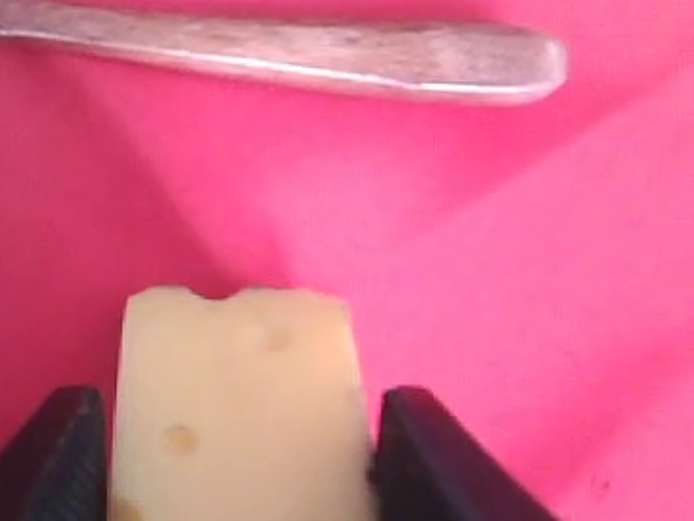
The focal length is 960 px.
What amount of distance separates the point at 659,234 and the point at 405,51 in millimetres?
62

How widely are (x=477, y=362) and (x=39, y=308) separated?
0.074m

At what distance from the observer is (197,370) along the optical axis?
0.116m

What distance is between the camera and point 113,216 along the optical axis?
0.146 meters

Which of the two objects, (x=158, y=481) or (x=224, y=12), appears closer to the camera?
(x=158, y=481)

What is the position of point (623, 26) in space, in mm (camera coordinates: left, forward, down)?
(-54, 194, -46)

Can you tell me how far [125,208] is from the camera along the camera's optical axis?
5.78 inches

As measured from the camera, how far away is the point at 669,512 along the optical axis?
0.180m

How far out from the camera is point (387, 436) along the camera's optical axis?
11.1 cm

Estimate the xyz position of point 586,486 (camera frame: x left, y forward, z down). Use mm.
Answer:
(-40, 173, 38)

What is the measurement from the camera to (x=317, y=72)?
16.1 cm

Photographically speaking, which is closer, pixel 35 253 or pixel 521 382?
pixel 35 253

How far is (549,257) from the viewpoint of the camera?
17.9 centimetres

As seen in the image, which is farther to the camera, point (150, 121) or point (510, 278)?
point (510, 278)

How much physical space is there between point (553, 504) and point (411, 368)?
3.3cm

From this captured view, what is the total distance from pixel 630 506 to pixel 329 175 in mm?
77

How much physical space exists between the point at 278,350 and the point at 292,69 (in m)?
0.059

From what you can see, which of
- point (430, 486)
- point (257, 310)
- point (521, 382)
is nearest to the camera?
point (430, 486)

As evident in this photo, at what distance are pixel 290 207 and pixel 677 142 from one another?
82 millimetres

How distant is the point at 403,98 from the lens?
0.558 ft

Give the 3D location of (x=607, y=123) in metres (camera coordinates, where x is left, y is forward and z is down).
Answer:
(-0.049, 0.189, -0.026)

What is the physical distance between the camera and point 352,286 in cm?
16.1

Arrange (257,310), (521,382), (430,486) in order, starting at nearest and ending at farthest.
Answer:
(430,486), (257,310), (521,382)
